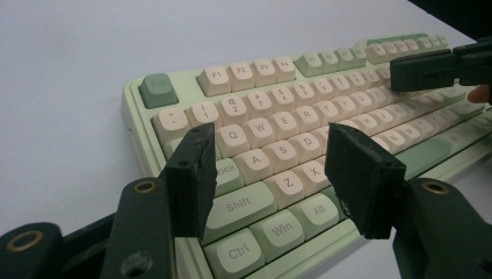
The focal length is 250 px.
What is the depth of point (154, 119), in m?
0.138
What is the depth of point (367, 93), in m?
0.198
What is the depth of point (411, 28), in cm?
40.6
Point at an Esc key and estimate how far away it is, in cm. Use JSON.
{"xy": [157, 90], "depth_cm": 14.3}
